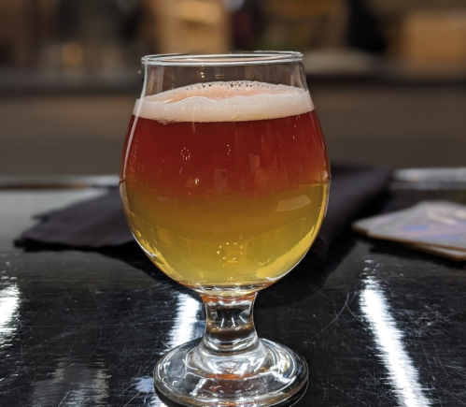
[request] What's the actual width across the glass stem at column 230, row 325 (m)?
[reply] 0.021 m
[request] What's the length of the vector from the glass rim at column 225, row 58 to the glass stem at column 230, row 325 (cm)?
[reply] 11.6 cm
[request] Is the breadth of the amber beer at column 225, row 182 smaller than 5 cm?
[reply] no
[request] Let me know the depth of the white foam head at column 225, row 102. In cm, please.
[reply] 38.2 cm
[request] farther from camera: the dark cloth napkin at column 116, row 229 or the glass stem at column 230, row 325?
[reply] the dark cloth napkin
